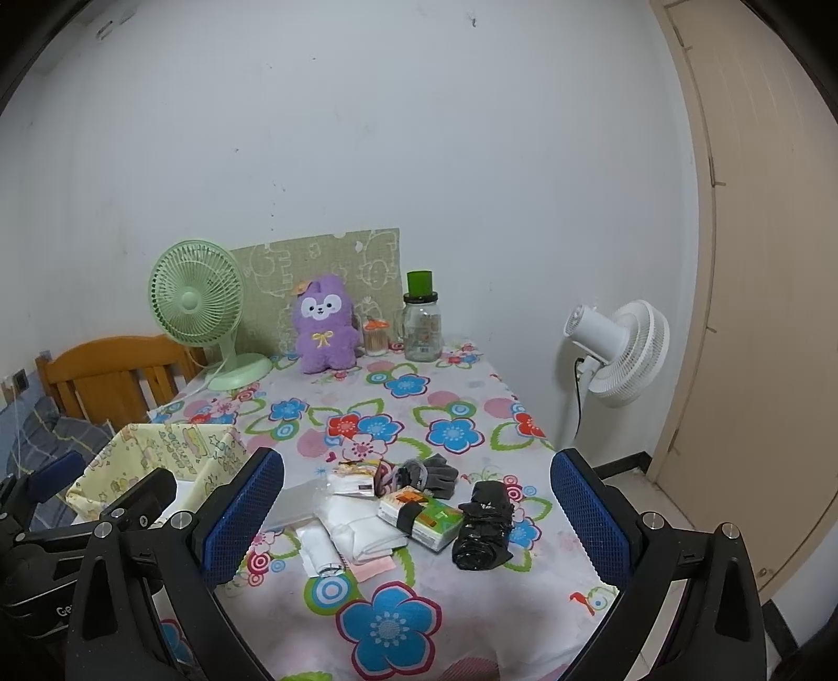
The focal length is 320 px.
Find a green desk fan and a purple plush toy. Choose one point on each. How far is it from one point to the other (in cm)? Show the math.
Green desk fan: pixel (196, 287), depth ≈ 48.8 cm
Purple plush toy: pixel (327, 337), depth ≈ 65.5 cm
Gap across the image ≈ 24.0 cm
Depth gap = 65.5 - 48.8 = 16.7 cm
Total distance = √(gap across the image² + depth gap²) = √(24.0² + 16.7²) = 29.2 cm
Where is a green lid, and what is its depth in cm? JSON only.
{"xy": [420, 282], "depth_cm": 63.7}
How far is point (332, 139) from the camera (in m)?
0.61
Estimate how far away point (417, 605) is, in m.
0.21
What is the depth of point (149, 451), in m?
0.31
